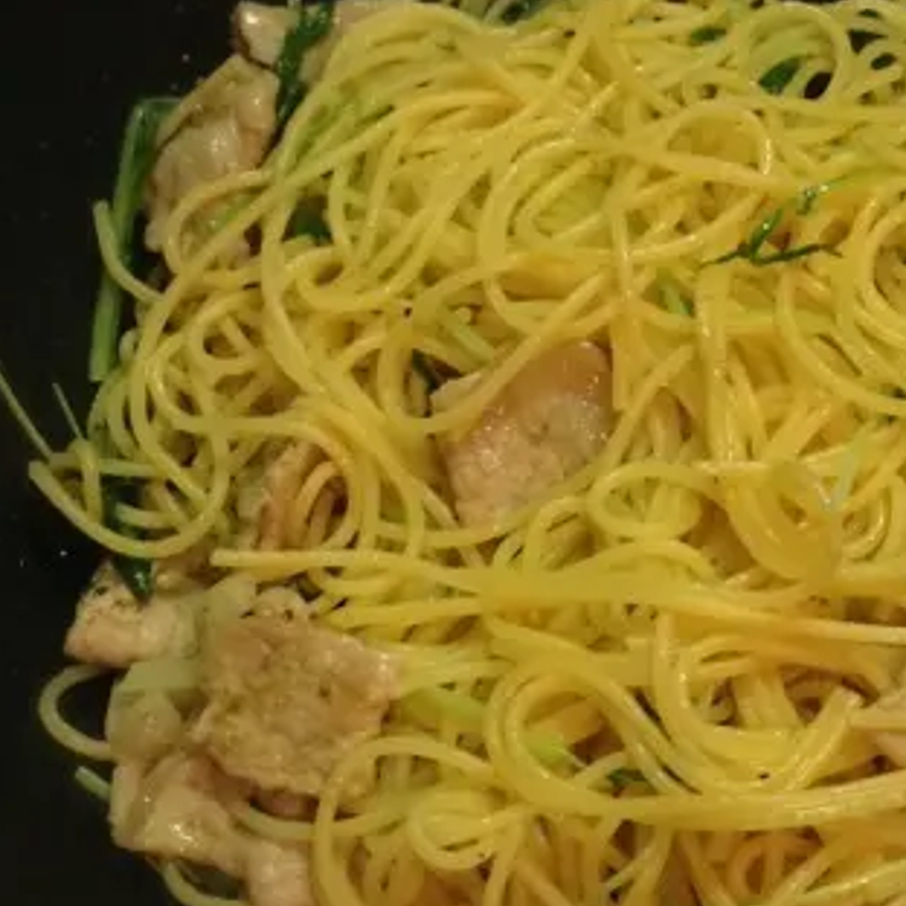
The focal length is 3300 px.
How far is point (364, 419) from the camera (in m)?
0.428
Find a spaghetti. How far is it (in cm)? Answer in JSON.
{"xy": [695, 535], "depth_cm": 42.6}
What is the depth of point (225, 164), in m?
0.430
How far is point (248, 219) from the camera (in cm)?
43.1
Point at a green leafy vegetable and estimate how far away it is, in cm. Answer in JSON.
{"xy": [126, 225], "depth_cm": 42.8}
